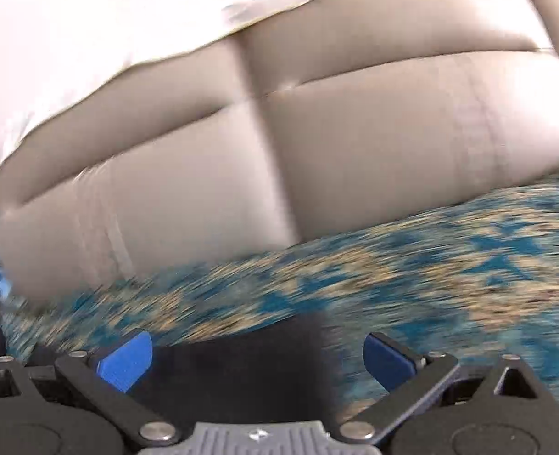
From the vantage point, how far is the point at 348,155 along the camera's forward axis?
0.511 metres

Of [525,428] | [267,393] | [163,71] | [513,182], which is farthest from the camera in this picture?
[163,71]

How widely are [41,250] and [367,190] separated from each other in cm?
62.1

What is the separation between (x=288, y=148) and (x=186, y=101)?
0.202 m

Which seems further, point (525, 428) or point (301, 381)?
point (301, 381)

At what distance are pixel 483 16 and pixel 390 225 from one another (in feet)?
1.533

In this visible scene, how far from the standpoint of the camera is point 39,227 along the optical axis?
22.36 inches

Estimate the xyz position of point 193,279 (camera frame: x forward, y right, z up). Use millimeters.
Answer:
(496, -128, -77)

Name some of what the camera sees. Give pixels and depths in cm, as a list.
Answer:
- teal paisley bedspread (468, 251): 31.8 cm
- headboard (354, 140): 50.7 cm

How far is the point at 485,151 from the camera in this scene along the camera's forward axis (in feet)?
1.556

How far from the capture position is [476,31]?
48.1 centimetres

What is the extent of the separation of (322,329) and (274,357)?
49 mm

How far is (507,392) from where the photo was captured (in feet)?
0.231

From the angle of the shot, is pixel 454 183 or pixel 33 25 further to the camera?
pixel 33 25

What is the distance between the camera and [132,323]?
1.322 ft

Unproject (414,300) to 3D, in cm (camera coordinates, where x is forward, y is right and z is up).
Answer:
(27.7, 11.8, -6.2)

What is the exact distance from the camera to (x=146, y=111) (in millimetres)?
559

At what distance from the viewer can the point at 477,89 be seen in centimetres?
47.0
